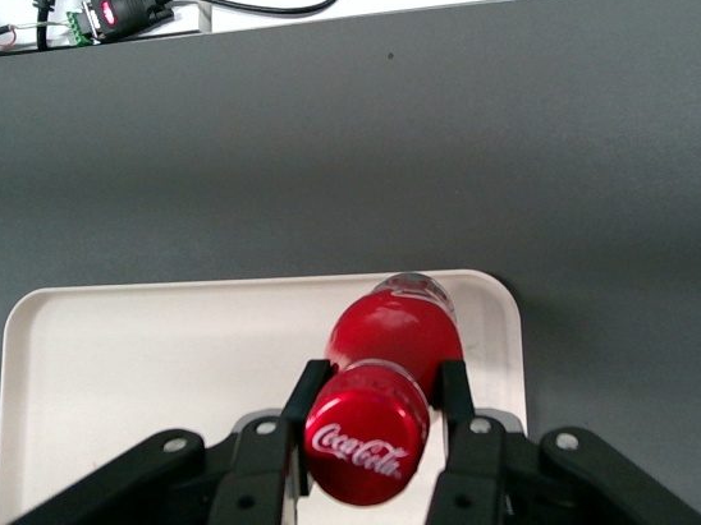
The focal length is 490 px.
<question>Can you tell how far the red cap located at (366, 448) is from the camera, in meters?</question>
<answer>0.107 meters</answer>
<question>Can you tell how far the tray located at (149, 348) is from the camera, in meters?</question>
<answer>0.359 meters</answer>
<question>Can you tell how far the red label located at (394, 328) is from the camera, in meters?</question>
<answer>0.156 meters</answer>
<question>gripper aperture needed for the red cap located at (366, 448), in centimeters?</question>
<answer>2.6 centimeters</answer>
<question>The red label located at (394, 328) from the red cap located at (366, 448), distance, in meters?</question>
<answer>0.052 meters</answer>
